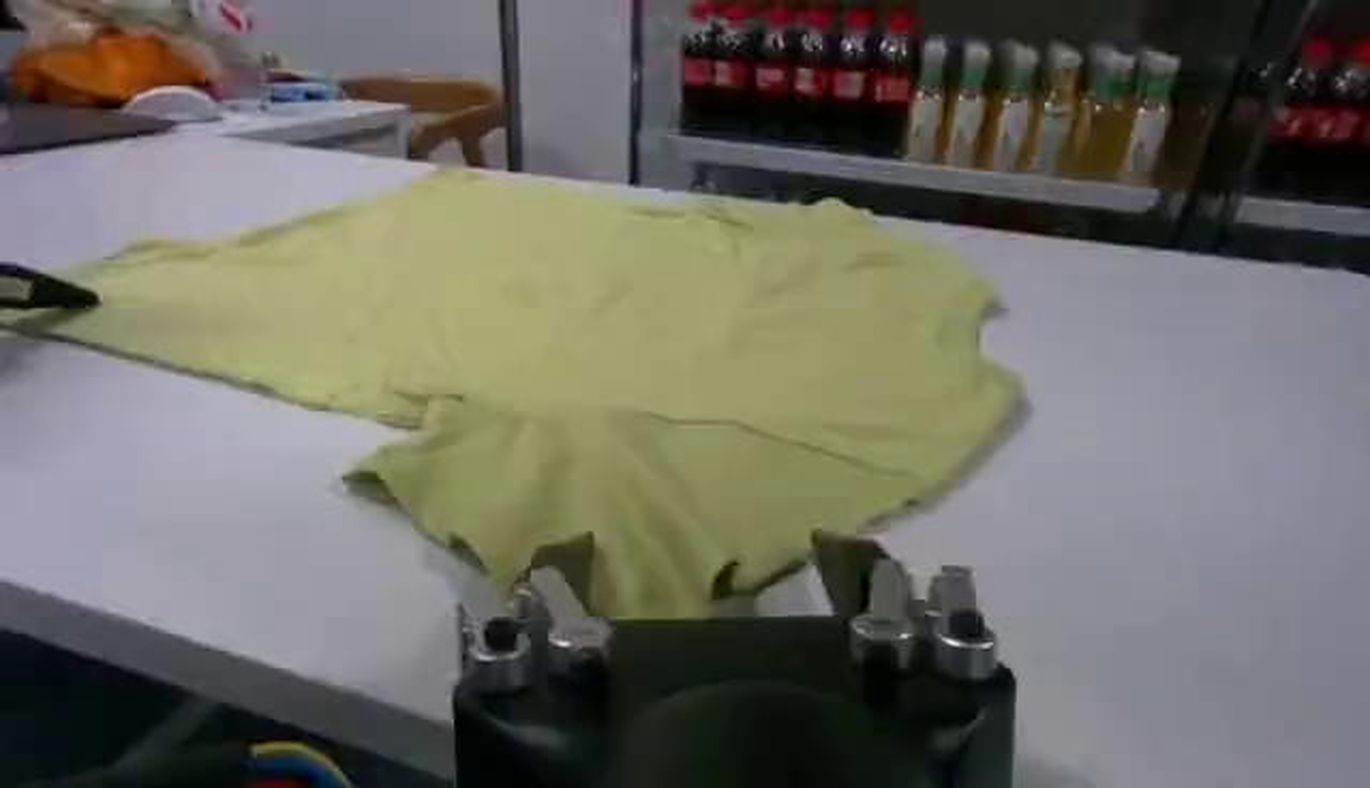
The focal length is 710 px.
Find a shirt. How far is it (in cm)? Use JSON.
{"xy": [576, 343], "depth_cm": 38.0}
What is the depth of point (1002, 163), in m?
1.267
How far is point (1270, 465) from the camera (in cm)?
31.1
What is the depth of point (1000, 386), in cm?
35.8
